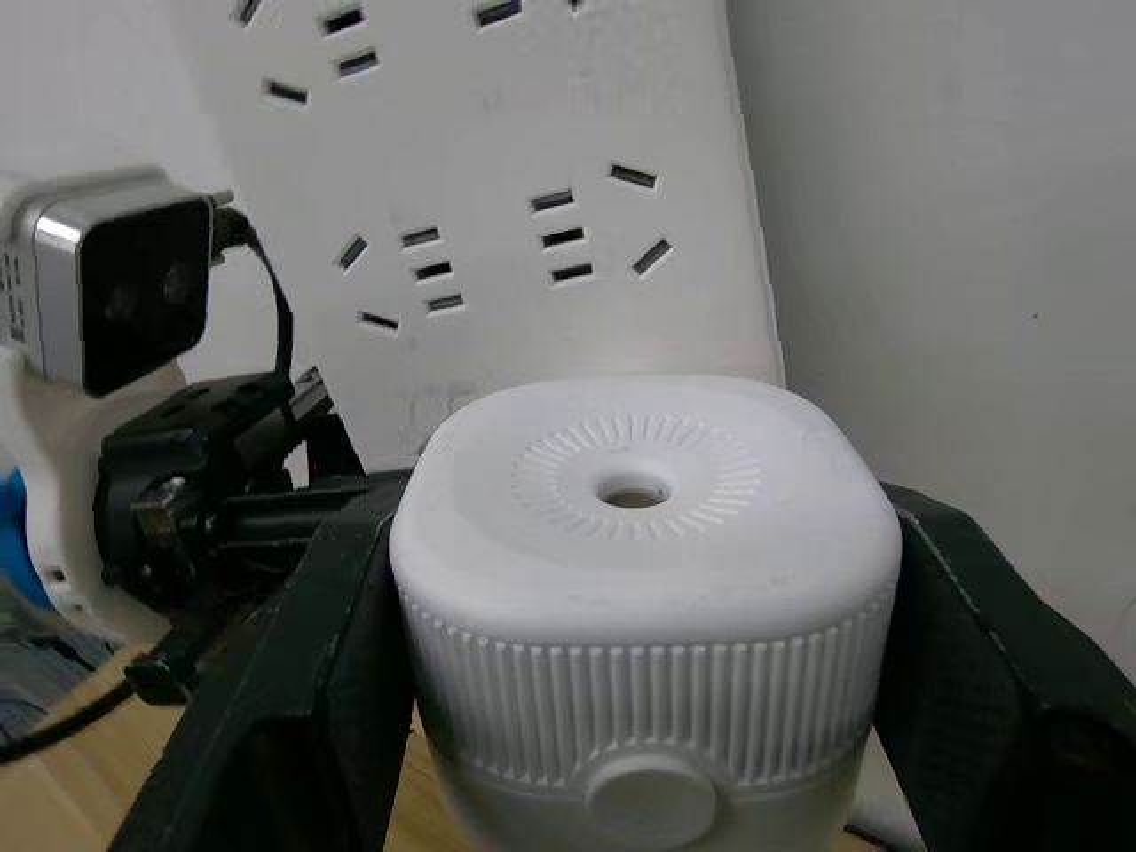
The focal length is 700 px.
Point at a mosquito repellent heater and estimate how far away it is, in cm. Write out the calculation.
Position in the image: (639, 588)
Opposite edges: (405, 614), (890, 614)
Size in the image = 890 - 405 = 485 px
Physical size: about 4.9 cm
Depth = focal length * physical size / size in the image = 700 * 4.9 / 485 = 7.1 cm
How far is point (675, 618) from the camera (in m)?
0.062
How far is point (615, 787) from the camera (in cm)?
6.7
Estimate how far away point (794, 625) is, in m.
0.063
